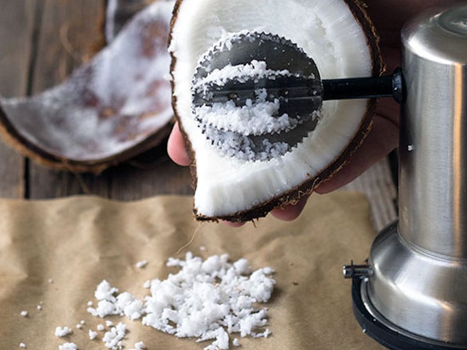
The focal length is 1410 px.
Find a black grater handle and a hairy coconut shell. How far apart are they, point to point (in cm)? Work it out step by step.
Black grater handle: pixel (364, 87), depth ≈ 52.4 cm
Hairy coconut shell: pixel (231, 22), depth ≈ 56.6 cm
Gap across the image ≈ 5.7 cm
Depth gap = 56.6 − 52.4 = 4.2 cm
Total distance = √(gap across the image² + depth gap²) = √(5.7² + 4.2²) = 7.1 cm
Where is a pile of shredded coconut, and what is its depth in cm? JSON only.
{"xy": [183, 307], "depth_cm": 57.8}
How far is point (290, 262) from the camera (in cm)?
60.9
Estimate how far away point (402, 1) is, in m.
0.64
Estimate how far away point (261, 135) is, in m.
0.54
